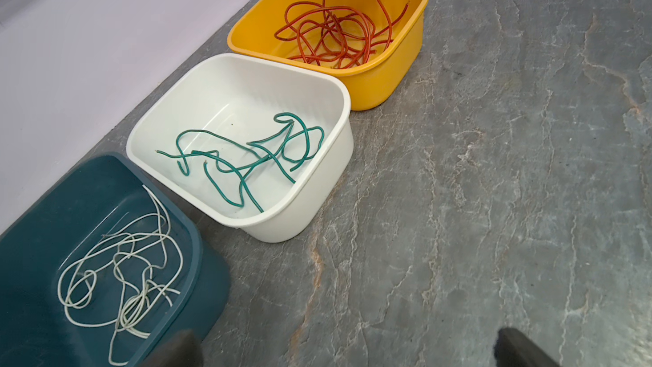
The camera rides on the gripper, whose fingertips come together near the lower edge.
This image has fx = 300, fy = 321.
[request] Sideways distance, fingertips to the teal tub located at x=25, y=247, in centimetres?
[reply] left: 33.0 centimetres
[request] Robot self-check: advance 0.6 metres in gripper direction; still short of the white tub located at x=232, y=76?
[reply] no
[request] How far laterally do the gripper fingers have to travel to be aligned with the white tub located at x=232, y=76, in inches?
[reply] left: 5.4 inches
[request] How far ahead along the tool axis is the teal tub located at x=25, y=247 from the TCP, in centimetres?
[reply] 19.4 centimetres
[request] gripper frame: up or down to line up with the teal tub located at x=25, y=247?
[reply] down
